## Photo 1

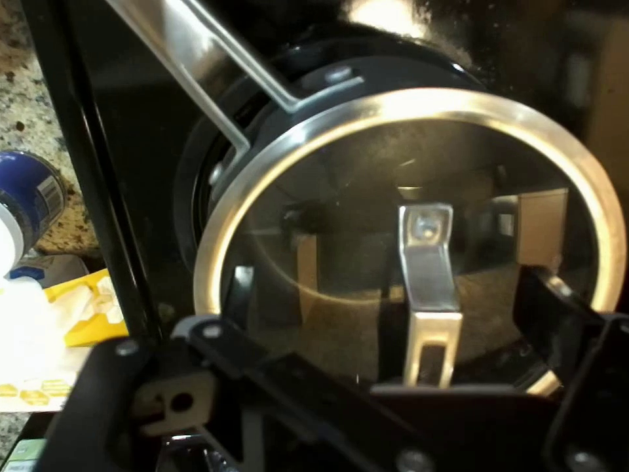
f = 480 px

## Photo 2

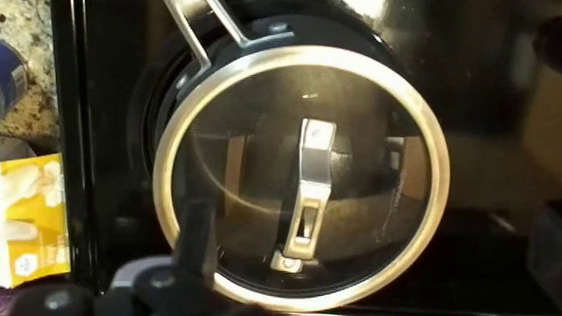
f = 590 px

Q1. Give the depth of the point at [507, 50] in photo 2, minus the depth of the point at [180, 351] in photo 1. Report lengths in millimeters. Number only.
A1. 349

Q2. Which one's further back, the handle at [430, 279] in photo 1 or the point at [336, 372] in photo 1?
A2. point at [336, 372] in photo 1

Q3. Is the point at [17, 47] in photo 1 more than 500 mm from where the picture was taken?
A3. No

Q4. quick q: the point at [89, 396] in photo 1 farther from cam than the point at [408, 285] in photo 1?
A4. No

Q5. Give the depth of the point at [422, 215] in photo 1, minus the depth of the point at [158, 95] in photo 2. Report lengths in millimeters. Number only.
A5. -280

